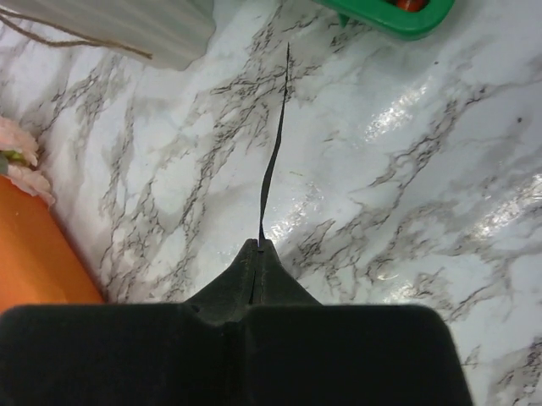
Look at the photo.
Operator: is the surface at (91,135) behind the surface at (294,292) depth-wise
A: No
B: Yes
Robot: B
Operator: From the camera, how far is the surface at (146,185)?
A: 0.583m
B: 0.330m
Robot: B
Operator: Is the distance from the camera to the surface at (478,216) smaller than the distance from the camera to the surface at (251,139)?
A: No
B: Yes
Robot: B
Operator: Which one's nearer, the surface at (502,384) or the surface at (14,68)?
A: the surface at (502,384)
B: the surface at (14,68)
Robot: A
Operator: How far is the surface at (146,185) from the surface at (294,292)?
A: 0.111m
B: 0.176m
C: 0.070m
D: 0.279m
Robot: D
Operator: Q: distance between the surface at (478,216) and the surface at (502,384)?
A: 0.068m
B: 0.126m
Robot: B
